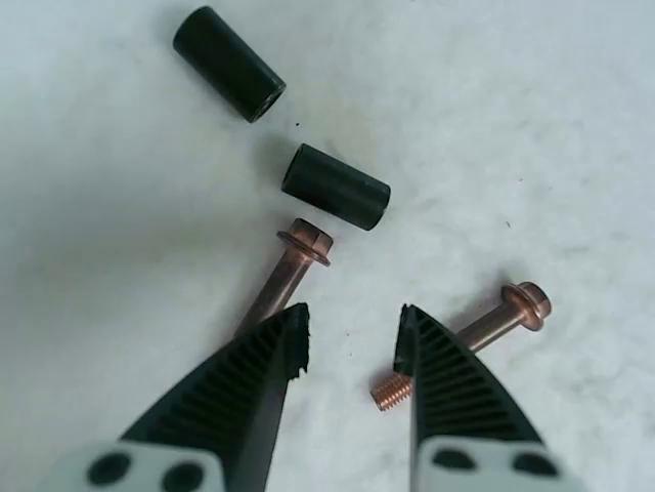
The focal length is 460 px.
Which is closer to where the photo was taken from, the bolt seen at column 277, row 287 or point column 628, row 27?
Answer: The bolt seen at column 277, row 287.
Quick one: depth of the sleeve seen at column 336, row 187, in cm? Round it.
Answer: 15 cm.
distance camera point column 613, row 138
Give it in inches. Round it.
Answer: 8 in.
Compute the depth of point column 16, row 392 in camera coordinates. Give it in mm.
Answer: 143 mm.
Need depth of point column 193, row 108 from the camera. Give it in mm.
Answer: 155 mm.
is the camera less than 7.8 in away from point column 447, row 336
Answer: Yes.
